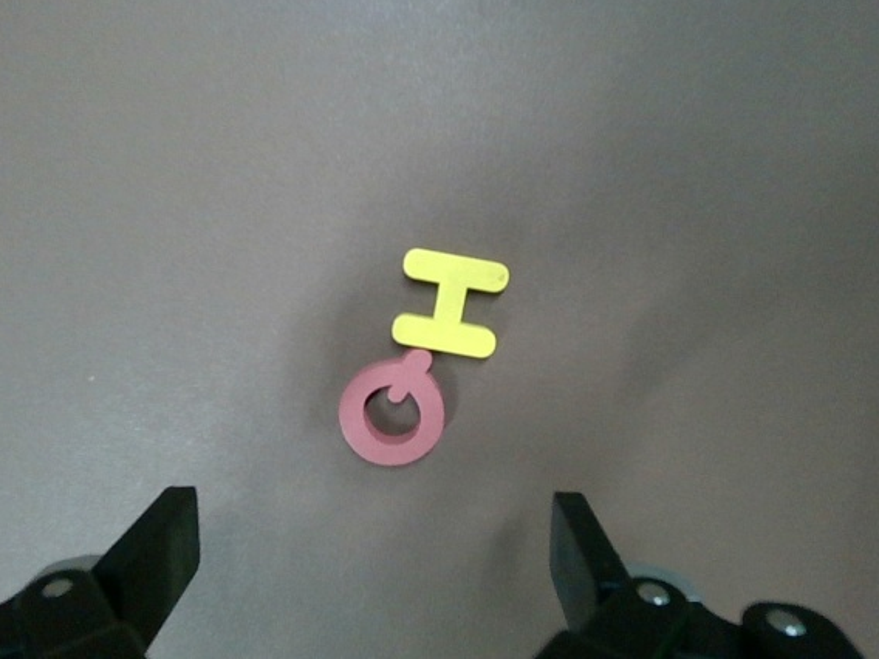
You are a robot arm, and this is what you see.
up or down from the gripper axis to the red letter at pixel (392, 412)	up
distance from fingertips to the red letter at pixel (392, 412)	37 mm
